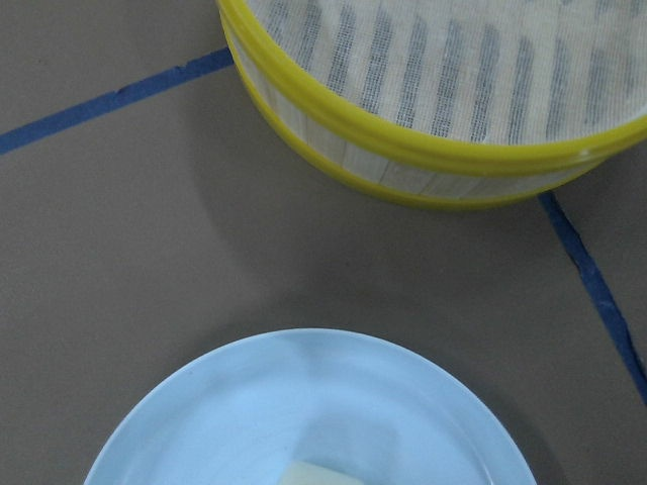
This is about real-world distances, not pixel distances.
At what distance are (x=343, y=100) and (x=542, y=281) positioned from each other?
127 mm

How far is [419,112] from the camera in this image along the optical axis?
19.8 cm

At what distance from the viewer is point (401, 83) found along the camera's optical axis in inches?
7.89

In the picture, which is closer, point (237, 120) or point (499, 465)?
point (499, 465)

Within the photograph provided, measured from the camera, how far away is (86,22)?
0.761 feet

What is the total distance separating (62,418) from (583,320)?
235 mm

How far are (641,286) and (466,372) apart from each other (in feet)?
0.297

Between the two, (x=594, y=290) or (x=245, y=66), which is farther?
(x=594, y=290)

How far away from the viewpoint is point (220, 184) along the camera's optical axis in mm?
220

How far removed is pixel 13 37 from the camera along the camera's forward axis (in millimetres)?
230

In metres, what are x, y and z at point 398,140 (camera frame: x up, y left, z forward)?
(0.035, -0.025, 0.156)

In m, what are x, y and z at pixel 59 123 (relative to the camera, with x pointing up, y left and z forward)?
(0.058, 0.127, 0.224)

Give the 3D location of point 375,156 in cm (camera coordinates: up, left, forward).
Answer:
(3.2, -1.9, 17.0)

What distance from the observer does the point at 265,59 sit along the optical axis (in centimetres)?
16.3

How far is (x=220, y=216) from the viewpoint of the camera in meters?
0.218

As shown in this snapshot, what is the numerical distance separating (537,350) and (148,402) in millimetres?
167

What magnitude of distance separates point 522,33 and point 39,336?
252 millimetres

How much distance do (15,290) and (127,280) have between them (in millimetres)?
51

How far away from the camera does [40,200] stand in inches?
8.60

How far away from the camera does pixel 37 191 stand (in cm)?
21.9
